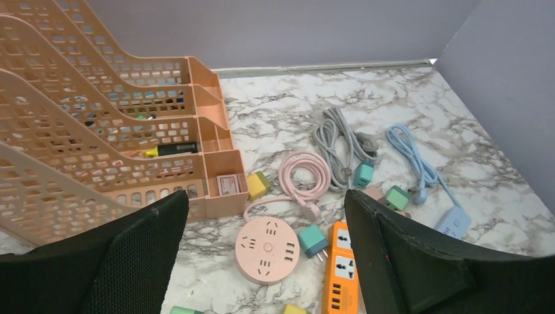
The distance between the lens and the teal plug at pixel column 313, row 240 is 49.3 cm.
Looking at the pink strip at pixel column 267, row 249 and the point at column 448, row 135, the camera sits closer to the pink strip at pixel column 267, row 249.
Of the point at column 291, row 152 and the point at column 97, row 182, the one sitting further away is the point at column 291, row 152.
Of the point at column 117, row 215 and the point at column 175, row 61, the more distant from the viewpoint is the point at column 175, row 61.
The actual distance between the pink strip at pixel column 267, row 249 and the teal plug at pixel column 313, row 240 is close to 8.4 cm.
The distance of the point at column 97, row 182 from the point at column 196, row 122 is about 19.1 cm.
